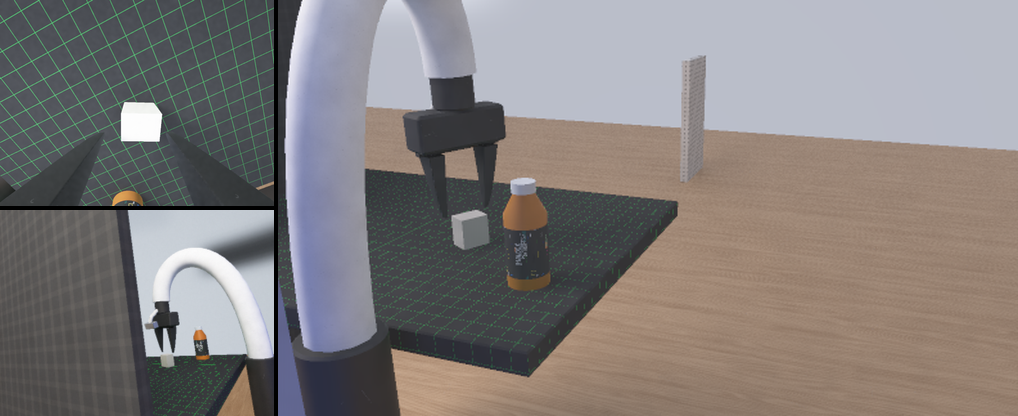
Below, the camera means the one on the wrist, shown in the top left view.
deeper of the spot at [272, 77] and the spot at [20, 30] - The spot at [272, 77]
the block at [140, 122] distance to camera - 0.11 meters
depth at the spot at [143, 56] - 0.14 meters
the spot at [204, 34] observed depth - 0.13 meters
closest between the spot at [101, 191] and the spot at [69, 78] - The spot at [69, 78]
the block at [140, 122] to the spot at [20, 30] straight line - 0.17 meters
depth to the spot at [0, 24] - 0.12 meters
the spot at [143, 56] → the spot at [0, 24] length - 0.16 meters
